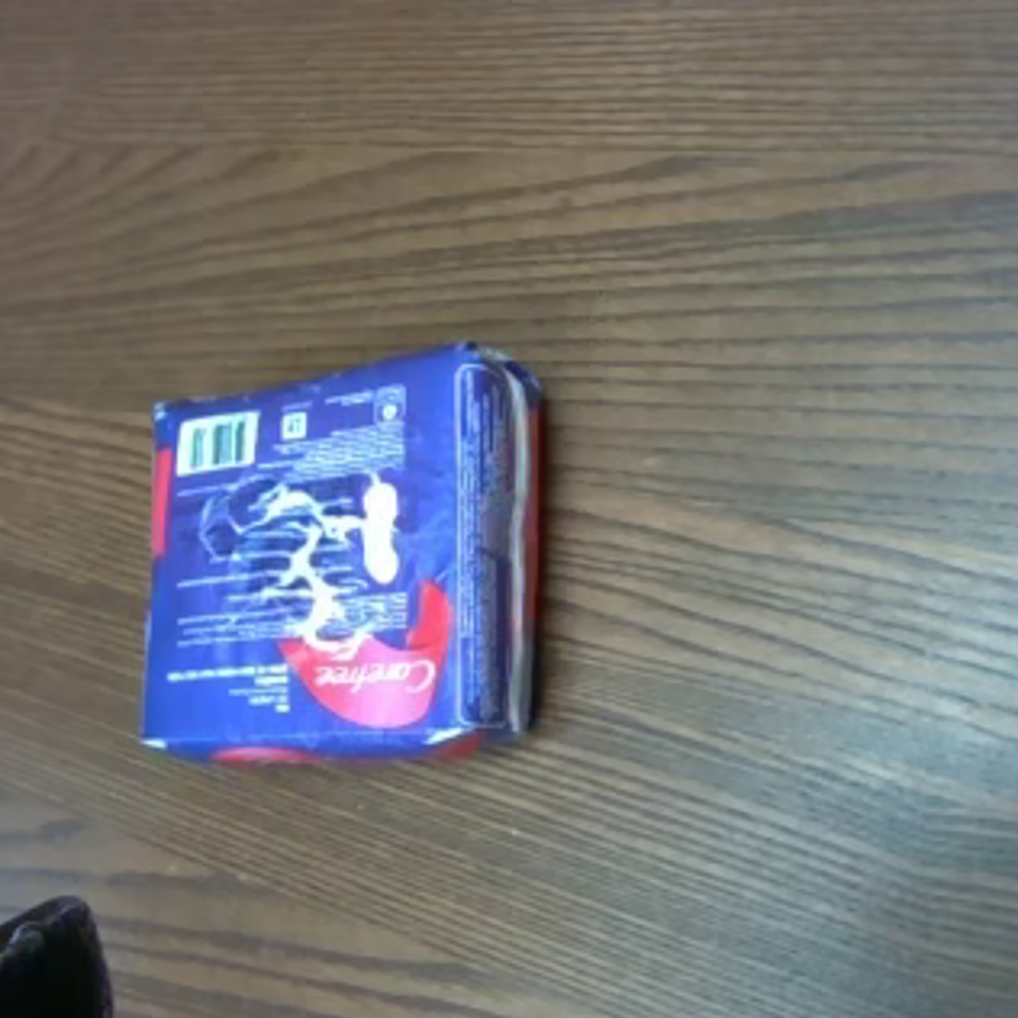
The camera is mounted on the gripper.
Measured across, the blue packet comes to 12.8cm.
